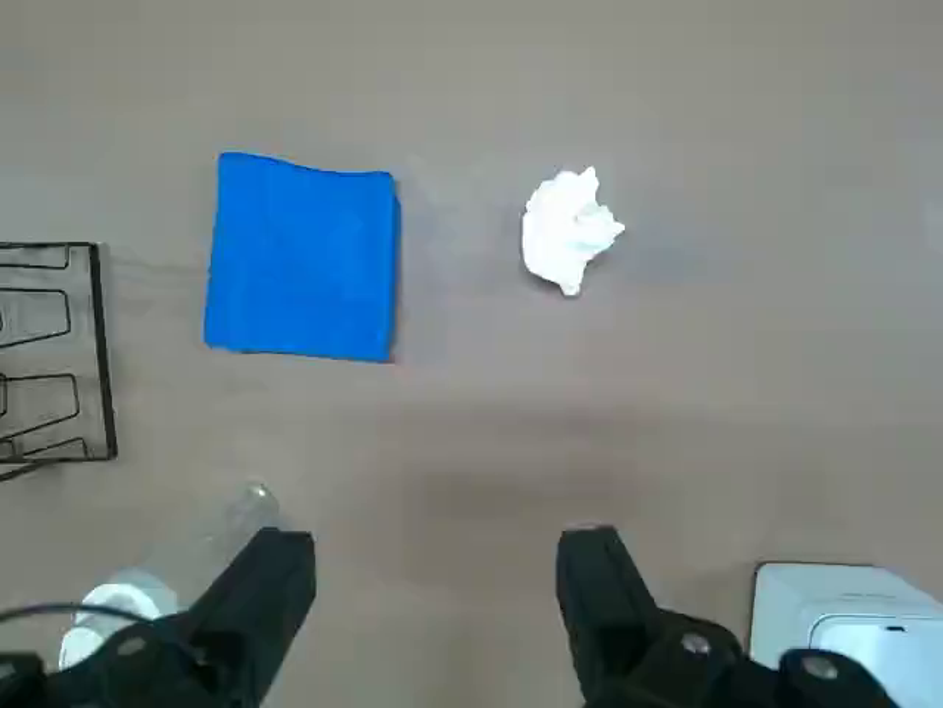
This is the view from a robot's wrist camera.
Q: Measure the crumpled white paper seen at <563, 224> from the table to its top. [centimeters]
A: 1.8 centimetres.
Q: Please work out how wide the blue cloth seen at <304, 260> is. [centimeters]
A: 17.7 centimetres.
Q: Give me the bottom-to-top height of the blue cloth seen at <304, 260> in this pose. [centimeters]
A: 3.0 centimetres.
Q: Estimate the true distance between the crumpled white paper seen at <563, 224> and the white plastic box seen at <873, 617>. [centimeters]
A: 44.5 centimetres.
